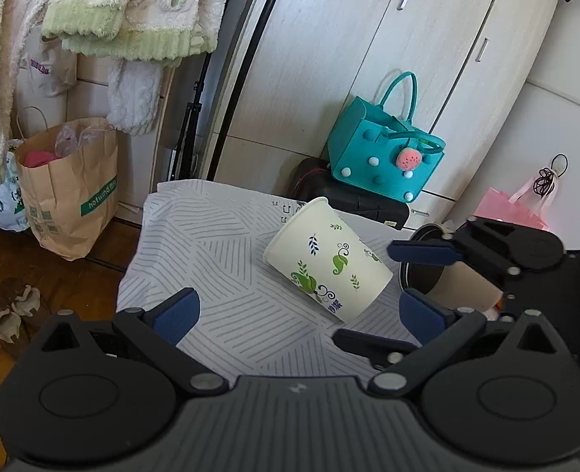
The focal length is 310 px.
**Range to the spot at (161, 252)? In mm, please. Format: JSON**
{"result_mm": 215}

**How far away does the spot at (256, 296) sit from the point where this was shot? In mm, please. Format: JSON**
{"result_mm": 224}

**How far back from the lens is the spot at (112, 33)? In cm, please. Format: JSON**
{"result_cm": 29.4}

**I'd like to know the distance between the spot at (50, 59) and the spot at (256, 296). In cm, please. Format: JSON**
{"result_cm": 98.0}

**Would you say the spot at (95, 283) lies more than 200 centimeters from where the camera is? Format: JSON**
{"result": false}

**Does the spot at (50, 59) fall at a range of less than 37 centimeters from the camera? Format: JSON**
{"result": false}

